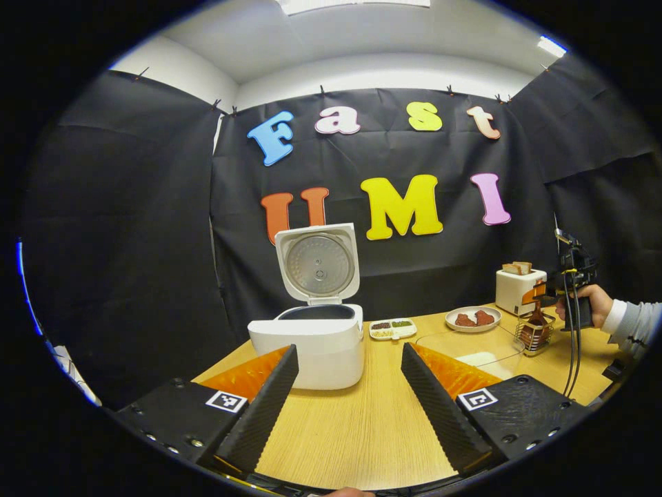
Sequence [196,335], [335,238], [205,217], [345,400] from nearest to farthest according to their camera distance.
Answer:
[345,400]
[335,238]
[196,335]
[205,217]

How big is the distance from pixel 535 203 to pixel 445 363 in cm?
124.9

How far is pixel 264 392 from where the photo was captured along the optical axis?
0.082 meters

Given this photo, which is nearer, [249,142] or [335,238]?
[335,238]

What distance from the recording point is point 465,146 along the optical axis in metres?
0.825

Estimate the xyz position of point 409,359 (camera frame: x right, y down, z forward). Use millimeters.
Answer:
(49, 83, 120)

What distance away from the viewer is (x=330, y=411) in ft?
0.946

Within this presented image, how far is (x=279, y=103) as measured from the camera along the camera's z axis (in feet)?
3.185

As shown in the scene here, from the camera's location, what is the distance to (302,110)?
95.6 centimetres

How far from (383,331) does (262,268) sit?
60.6 centimetres

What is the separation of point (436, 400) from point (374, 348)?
1.745 ft

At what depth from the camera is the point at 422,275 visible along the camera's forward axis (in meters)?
0.875

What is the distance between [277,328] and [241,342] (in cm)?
82.4

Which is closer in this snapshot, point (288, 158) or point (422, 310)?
point (422, 310)

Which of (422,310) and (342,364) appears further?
(422,310)

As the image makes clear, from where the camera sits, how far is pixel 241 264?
96.5 centimetres

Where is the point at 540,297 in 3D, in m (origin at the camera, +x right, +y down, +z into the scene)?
(0.422, 0.114, 0.283)

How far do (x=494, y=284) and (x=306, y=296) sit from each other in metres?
0.859

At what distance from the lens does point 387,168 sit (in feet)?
2.930

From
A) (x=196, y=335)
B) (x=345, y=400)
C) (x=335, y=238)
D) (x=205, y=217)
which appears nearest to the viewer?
(x=345, y=400)

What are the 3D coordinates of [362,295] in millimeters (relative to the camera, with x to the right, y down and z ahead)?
(132, 230, 913)

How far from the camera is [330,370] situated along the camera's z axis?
330 millimetres

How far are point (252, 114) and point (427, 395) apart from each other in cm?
141.2
